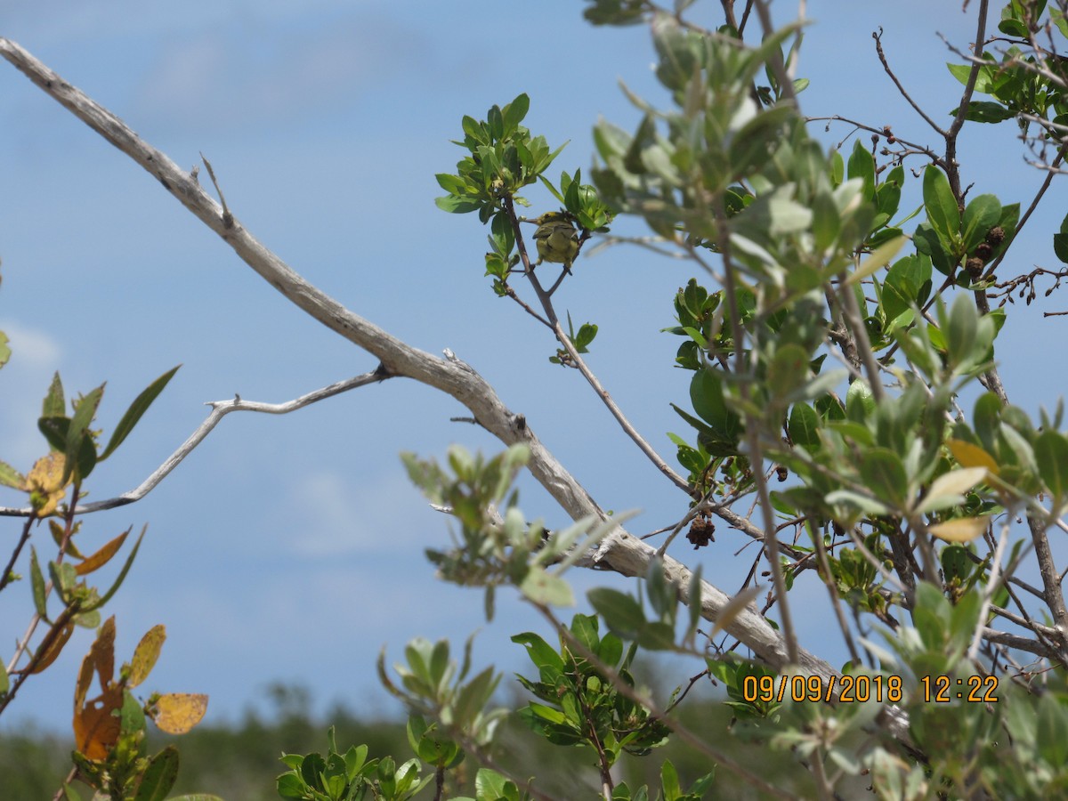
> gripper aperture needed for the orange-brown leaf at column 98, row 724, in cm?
Approx. 2.7 centimeters
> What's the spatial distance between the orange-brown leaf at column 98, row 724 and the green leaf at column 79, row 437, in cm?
Approx. 15.5 centimeters
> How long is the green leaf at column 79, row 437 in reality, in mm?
Approx. 56 millimeters
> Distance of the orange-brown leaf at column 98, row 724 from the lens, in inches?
Approx. 33.0 inches
